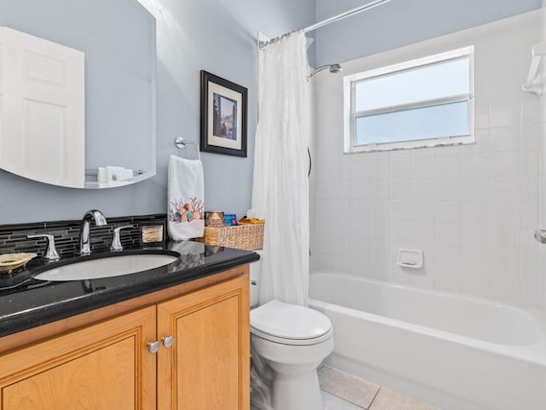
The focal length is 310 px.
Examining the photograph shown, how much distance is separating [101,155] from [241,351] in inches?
38.6

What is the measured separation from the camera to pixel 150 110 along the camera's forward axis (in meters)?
1.49

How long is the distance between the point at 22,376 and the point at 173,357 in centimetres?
36

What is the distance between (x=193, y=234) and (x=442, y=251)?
1758 millimetres

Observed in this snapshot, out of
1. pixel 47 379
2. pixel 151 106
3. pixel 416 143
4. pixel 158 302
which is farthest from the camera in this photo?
pixel 416 143

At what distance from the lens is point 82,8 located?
1249 mm

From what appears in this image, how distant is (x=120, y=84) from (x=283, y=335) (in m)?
1.32

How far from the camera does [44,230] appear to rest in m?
1.13

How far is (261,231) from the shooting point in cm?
186

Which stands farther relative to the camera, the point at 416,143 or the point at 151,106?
the point at 416,143

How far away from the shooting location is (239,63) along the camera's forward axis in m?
2.00

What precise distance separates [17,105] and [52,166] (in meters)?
0.23

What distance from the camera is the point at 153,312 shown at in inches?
32.9

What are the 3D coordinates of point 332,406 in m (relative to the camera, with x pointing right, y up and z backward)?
(0.31, -1.06, -1.65)

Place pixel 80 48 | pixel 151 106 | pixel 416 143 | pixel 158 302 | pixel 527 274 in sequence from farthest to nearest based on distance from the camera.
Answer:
pixel 416 143 > pixel 527 274 > pixel 151 106 > pixel 80 48 > pixel 158 302

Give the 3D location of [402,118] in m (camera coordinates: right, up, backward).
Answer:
(1.02, 0.68, -2.47)

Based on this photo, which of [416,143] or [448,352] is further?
[416,143]

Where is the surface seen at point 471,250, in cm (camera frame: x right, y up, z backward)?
(136, -31, -214)

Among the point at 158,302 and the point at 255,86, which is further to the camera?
the point at 255,86

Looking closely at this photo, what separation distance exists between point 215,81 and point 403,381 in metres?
1.99

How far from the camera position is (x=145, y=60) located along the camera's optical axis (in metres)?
1.47

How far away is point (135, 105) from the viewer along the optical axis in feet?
4.71

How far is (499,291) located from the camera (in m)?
2.06
